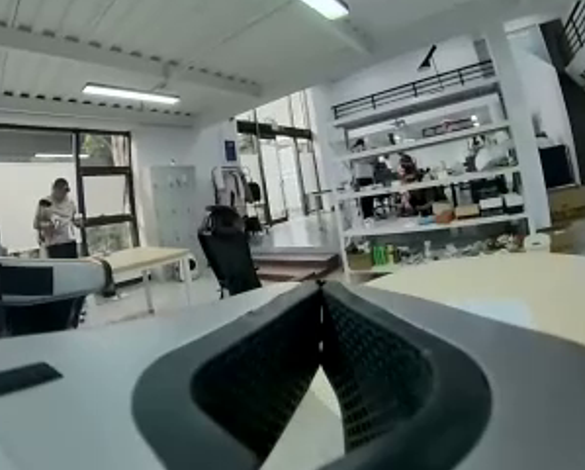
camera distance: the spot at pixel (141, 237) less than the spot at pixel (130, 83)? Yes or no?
No
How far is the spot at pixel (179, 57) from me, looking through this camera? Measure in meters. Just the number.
2.95
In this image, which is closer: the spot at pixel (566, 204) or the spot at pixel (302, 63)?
spot at pixel (566, 204)
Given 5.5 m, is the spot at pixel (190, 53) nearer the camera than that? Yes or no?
Yes
